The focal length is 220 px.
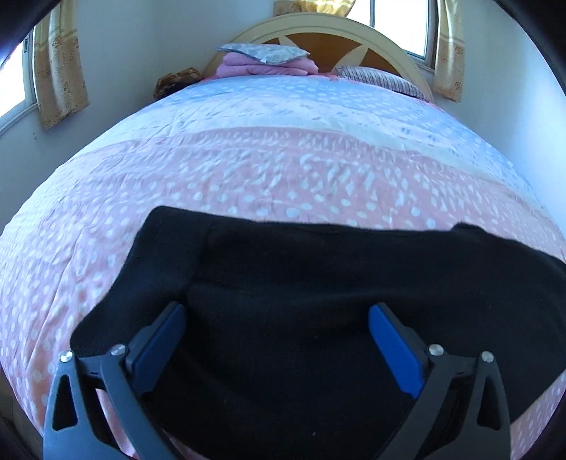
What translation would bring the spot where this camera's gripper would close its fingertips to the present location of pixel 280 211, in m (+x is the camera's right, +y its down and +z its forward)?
(0.003, -0.058, 0.039)

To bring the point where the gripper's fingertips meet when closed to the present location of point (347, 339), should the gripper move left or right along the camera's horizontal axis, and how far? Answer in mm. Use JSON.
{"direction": "right", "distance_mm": 35}

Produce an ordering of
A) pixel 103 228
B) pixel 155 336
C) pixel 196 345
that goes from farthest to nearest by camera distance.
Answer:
pixel 103 228
pixel 196 345
pixel 155 336

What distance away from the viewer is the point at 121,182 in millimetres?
200

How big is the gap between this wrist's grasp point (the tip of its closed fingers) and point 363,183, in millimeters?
147

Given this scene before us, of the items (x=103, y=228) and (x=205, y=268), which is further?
(x=103, y=228)

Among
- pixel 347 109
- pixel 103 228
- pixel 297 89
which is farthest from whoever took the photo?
pixel 297 89

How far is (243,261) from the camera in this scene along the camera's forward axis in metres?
0.112

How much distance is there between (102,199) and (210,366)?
8.48 inches

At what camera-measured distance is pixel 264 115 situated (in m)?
0.327

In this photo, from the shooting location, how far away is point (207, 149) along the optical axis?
9.72 inches

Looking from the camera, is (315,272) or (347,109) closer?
(315,272)

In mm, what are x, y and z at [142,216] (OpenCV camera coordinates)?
(-116, -22, 161)

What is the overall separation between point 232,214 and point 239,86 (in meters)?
0.743

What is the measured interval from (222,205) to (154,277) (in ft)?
0.291

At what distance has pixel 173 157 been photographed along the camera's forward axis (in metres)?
0.237

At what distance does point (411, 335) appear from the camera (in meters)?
0.071

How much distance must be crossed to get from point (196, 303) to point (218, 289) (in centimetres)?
1.3

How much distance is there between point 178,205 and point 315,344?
15.3cm

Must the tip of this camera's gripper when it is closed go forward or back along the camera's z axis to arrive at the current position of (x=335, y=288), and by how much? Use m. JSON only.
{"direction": "back", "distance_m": 0.022}

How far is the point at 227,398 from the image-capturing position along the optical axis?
0.076 metres

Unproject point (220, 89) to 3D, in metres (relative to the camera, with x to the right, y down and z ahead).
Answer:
(-0.199, -0.542, 0.617)

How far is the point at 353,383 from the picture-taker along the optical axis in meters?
0.079

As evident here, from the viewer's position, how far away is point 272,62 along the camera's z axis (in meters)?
0.848

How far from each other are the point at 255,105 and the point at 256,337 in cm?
42.3

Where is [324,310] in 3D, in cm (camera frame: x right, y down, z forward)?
(2.3, 3.3, 9.9)
